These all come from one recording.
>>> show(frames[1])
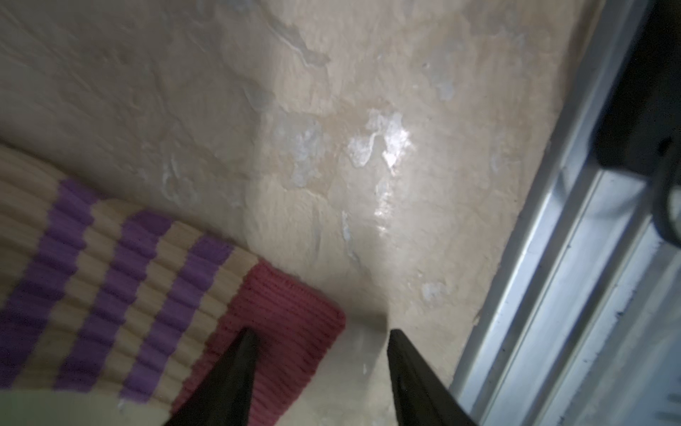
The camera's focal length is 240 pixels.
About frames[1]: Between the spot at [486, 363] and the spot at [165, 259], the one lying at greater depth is the spot at [486, 363].
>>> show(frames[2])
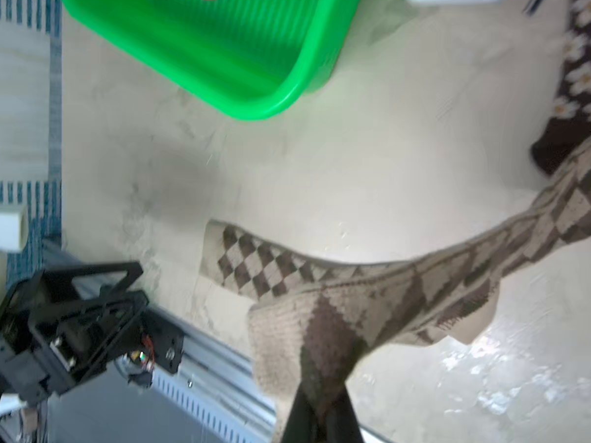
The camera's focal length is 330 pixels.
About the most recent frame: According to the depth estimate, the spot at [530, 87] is 24.2 cm from the camera.
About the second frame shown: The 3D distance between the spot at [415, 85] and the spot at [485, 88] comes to 5.8 cm.
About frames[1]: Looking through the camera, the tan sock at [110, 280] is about 8.3 cm away.
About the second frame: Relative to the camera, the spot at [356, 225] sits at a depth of 33.7 cm.
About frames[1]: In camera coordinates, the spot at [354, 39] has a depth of 7.3 cm.
